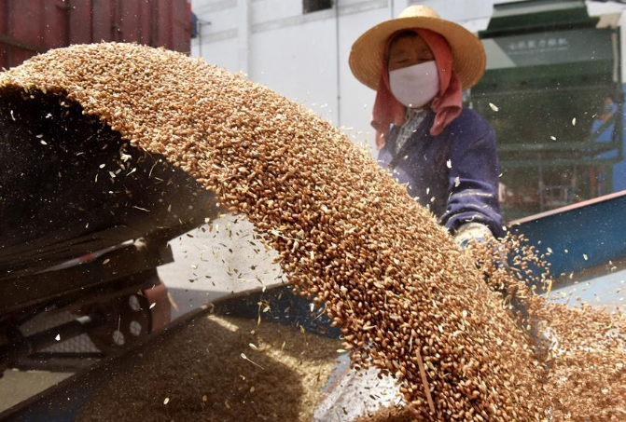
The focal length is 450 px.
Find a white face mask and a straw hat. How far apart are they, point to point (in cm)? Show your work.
White face mask: at (415, 84), depth ~ 133.2 cm
Straw hat: at (424, 20), depth ~ 129.2 cm
Offset in the image plane ~ 17.4 cm
Depth offset = 133.2 - 129.2 = 4.0 cm
Distance = sqrt(offset in the image plane**2 + depth offset**2) = sqrt(17.4**2 + 4.0**2) = 17.9 cm
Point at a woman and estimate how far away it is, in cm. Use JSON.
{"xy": [432, 117], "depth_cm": 138.4}
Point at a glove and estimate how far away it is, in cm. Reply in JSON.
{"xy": [472, 234], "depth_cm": 119.8}
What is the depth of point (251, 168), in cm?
82.8
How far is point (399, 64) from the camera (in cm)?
135.0
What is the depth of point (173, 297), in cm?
131.4
